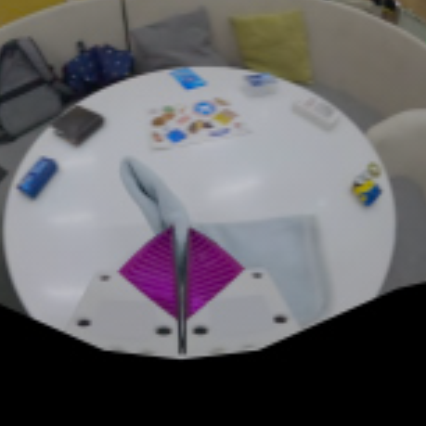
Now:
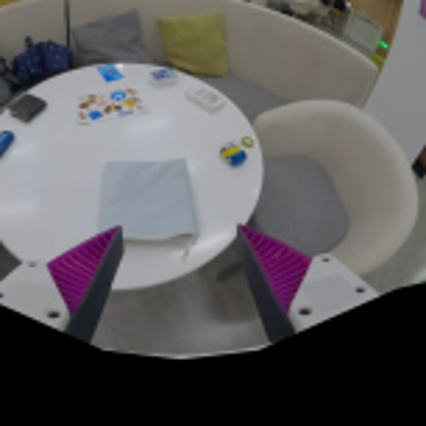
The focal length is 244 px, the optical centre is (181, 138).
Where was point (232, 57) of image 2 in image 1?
[315, 60]
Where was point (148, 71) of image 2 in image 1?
[239, 75]
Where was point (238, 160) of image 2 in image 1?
[372, 197]
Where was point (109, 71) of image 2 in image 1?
[188, 75]
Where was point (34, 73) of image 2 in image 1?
[90, 82]
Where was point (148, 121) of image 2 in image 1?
[252, 143]
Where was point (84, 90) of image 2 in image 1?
[157, 101]
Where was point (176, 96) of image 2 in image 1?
[280, 107]
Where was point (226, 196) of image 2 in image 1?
[363, 250]
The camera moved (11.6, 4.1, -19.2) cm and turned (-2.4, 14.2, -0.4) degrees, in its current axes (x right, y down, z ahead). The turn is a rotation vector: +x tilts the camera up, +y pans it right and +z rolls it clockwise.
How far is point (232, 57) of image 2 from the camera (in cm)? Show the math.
In image 1: (315, 60)
Lens distortion: too large to triangulate
Estimated depth ~ 149.4 cm
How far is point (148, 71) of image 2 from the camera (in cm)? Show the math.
In image 1: (239, 75)
Lens distortion: small
Corrected for the turn = (239, 75) rotated by (2.4, -14.2, 0.4) degrees = (178, 66)
Parallax in x = 178 - 148 = 30 px
Pixels from centre = 178 - 181 = -3 px
Depth = (focal length * move right - pixels from centre * move ahead) / parallax = (244 * 11.6 - (-3) * (-19.2)) / 30 = (2830.4 - 57.6) / 30 = 2772.8 / 30 = 92.4 cm
